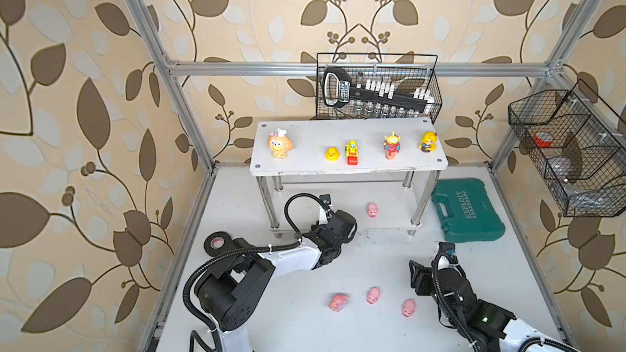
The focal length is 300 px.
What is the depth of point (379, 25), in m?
0.84
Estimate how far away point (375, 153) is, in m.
0.77
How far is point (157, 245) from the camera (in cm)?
93.0
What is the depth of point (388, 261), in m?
0.96
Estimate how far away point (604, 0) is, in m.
0.76
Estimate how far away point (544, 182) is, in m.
0.76
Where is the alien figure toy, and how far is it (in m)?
(392, 145), 0.719 m
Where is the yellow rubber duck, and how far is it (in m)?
(332, 153), 0.739 m
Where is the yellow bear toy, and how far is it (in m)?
(428, 143), 0.760 m
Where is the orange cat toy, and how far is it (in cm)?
(279, 144), 72.5 cm
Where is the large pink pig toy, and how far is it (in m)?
(339, 301), 0.828 m
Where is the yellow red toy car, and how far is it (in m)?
(351, 147), 0.750 m
